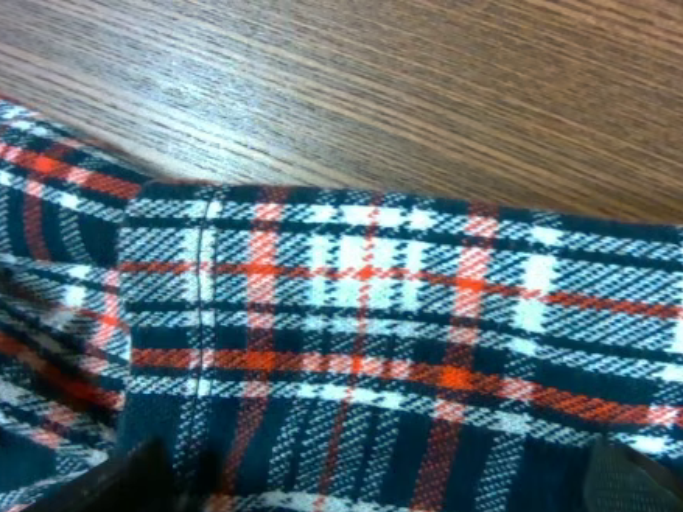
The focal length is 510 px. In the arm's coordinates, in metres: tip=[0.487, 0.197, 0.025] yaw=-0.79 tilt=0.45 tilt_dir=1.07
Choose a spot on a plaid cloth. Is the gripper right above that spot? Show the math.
Plaid cloth: at (377, 350)
Spot straight below the gripper: (390, 463)
Offset right in the picture ≈ -0.001 m
Offset up in the picture ≈ 0.022 m
Picture right, in the arm's axes = (cos(yaw), sin(yaw)) = (cos(-0.79), sin(-0.79)) = (0.704, -0.710)
Picture up, in the arm's axes = (-sin(yaw), cos(yaw)) = (0.710, 0.704)
Move = offset right × picture right + offset up × picture up = -0.001 × (0.704, -0.710) + 0.022 × (0.710, 0.704) = (0.015, 0.016) m
Goal = tip + move = (0.487, 0.197) + (0.015, 0.016) = (0.502, 0.213) m
Distance to move = √(0.015² + 0.016²) = 0.022 m
Lined up (within 0.02 m)? 0.022 ≥ 0.02, so no
